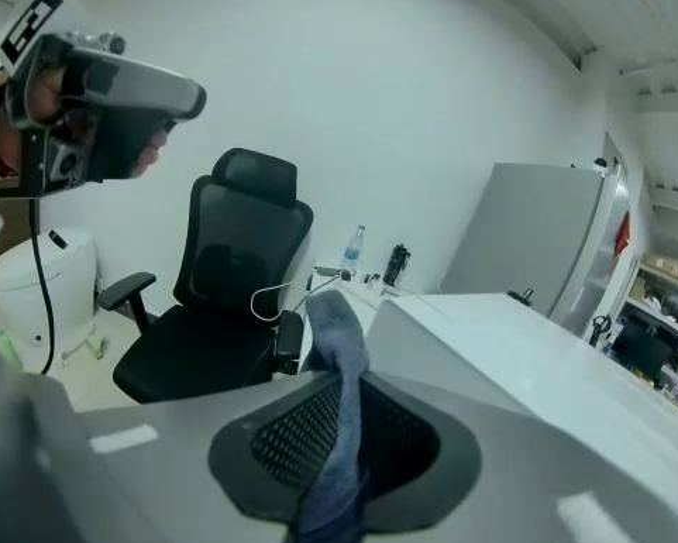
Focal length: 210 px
pixel (392, 116) z-depth:
31.5 inches
pixel (420, 155) distance from viewpoint:
34.0 inches
sensor-to-pixel (392, 342) distance:
5.2 inches
distance from pixel (226, 378) to pixel (392, 116):
48.2 inches
camera-to-pixel (316, 373) distance:
4.1 inches
